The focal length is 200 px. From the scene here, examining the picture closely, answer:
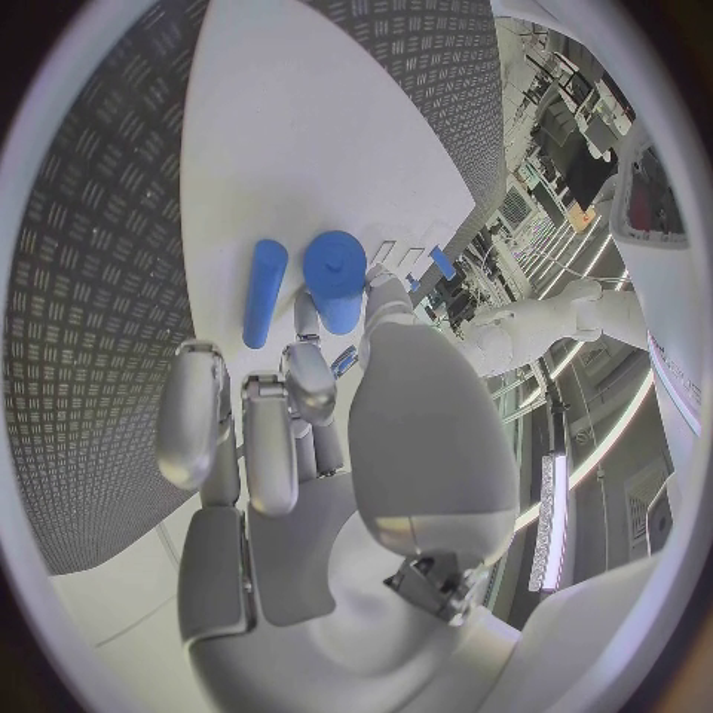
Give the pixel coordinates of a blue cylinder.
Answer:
(336, 281)

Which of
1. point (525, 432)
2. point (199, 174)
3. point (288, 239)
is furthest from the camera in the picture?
point (525, 432)

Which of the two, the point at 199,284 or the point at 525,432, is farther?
the point at 525,432

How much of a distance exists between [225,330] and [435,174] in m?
0.18

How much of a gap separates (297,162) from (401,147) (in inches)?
2.51

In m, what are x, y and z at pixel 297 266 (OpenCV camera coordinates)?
(-0.030, -0.040, 0.107)

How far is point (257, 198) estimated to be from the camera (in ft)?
0.20

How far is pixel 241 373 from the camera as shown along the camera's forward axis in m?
0.14

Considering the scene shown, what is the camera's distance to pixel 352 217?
107 mm

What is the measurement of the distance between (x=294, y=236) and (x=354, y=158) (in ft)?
0.14

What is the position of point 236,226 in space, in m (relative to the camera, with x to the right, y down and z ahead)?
(-0.043, -0.039, 0.064)

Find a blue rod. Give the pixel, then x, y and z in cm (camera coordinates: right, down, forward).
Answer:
[265,291], at (-3.9, -2.3, 8.5)

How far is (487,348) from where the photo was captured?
12.98 inches

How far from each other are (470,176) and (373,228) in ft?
0.57

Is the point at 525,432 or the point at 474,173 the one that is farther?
the point at 525,432

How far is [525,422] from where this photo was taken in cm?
224.5

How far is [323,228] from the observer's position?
9.8 centimetres

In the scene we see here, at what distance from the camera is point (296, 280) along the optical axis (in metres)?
0.12

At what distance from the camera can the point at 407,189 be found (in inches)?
4.72
